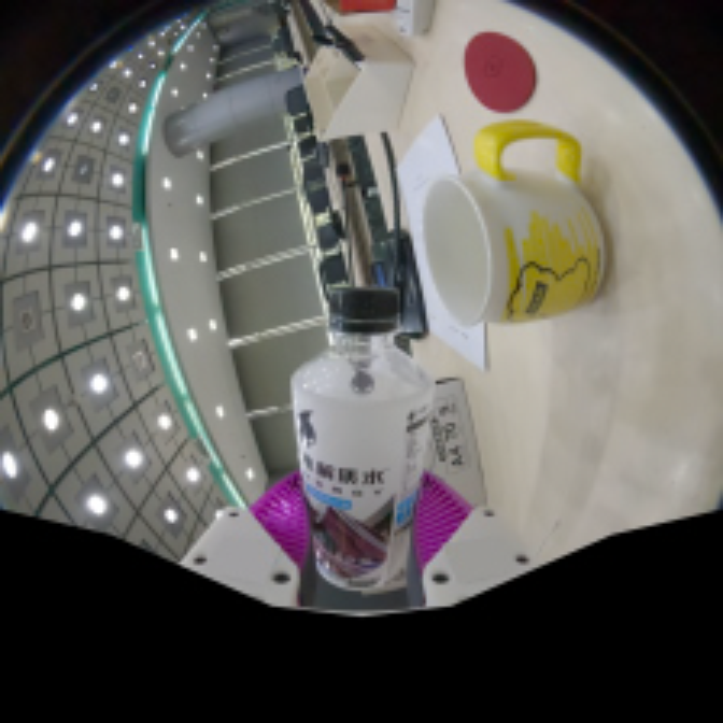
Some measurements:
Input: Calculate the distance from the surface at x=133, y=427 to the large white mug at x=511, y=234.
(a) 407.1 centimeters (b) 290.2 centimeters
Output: (b)
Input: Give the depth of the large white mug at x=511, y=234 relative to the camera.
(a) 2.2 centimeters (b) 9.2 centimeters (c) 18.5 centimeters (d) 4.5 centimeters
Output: (b)
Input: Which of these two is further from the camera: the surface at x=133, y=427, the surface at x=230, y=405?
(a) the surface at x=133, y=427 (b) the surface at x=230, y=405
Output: (b)
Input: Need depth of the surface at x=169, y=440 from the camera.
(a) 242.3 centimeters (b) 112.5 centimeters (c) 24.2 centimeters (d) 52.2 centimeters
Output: (a)
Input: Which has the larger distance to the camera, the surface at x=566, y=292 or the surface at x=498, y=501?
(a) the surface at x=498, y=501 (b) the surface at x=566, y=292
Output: (a)
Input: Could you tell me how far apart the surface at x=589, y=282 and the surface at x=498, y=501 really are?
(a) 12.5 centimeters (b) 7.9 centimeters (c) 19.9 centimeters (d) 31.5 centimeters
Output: (d)
